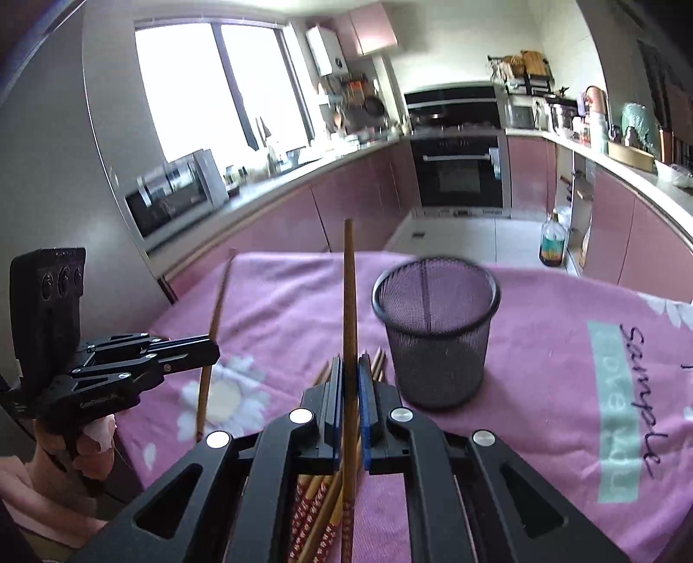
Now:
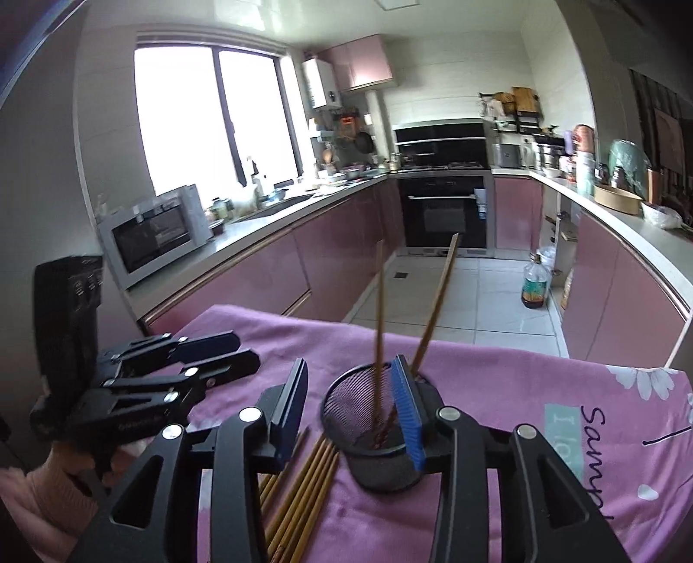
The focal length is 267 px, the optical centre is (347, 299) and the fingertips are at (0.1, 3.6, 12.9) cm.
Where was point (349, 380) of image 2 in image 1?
[397, 276]
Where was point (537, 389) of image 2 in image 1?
[578, 308]
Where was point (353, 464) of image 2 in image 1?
[406, 355]
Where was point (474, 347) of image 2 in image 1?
[513, 269]
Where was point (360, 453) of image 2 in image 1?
[417, 332]
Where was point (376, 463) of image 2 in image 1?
[433, 347]
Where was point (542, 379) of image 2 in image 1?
[581, 299]
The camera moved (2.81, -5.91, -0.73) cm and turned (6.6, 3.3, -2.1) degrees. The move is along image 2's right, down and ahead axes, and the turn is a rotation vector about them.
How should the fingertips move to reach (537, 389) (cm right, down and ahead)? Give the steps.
Match in image 1: (578, 308)
Lens distortion: too large to triangulate
Estimated depth ~ 23.4 cm
Right of the camera ~ 21.7 cm
Down from the camera ~ 10.3 cm
Offset = (right, down, depth) - fingertips = (21.7, 10.3, 23.4) - (0.1, 3.6, 12.9) = (21.6, 6.7, 10.5) cm
Is that point where the fingertips would close? no
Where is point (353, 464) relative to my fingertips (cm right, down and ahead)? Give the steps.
Match in image 1: (406, 355)
Lens distortion: too large to triangulate
Estimated depth ~ 17.7 cm
Right of the camera ~ 0.5 cm
Down from the camera ~ 12.7 cm
Offset = (right, down, depth) - fingertips = (0.5, 12.7, 17.7) - (0.1, 3.6, 12.9) = (0.4, 9.1, 4.8) cm
Is that point where the fingertips would close? no
